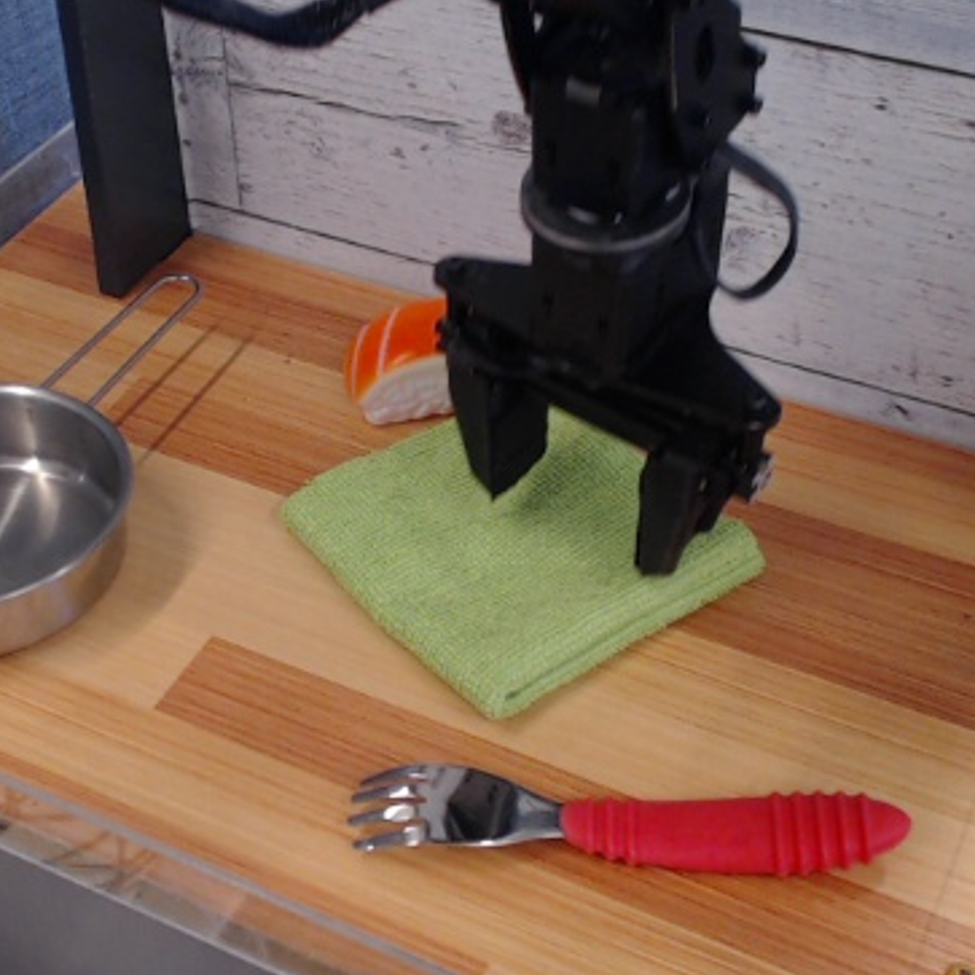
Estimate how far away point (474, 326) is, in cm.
44.4
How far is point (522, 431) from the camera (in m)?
0.470
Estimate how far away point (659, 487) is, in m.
0.420
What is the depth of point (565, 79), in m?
0.357
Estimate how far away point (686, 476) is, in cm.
41.0
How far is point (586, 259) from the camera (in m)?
0.389
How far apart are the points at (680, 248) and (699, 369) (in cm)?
3.0
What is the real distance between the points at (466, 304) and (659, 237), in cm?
8.1
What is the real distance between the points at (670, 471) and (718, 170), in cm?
7.5
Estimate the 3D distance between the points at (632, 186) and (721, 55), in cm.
3.4
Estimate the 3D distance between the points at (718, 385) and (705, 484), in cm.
2.7
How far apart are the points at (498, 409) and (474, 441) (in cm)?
1.5
